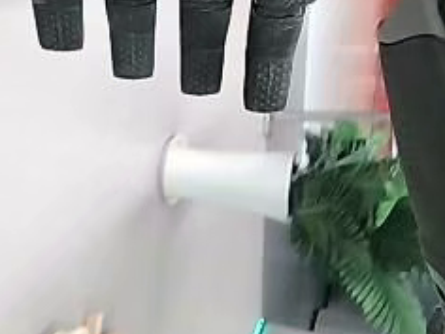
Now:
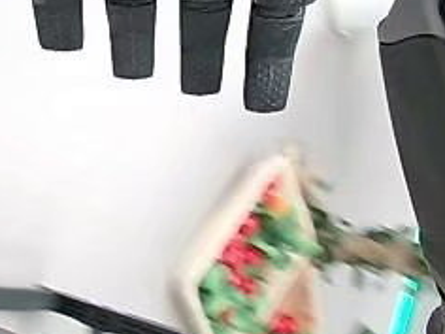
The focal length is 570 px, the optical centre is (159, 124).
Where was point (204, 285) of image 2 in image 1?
out of view
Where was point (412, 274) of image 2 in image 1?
out of view
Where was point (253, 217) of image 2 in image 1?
out of view
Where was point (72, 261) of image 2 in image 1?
out of view
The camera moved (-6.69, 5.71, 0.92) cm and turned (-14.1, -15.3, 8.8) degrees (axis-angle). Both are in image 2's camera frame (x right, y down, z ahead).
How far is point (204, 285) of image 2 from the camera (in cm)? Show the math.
Match in image 1: out of view, so can't triangulate
Depth ≈ 119.0 cm
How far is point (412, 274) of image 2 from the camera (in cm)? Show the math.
Match in image 1: out of view, so can't triangulate
Depth ≈ 141.7 cm
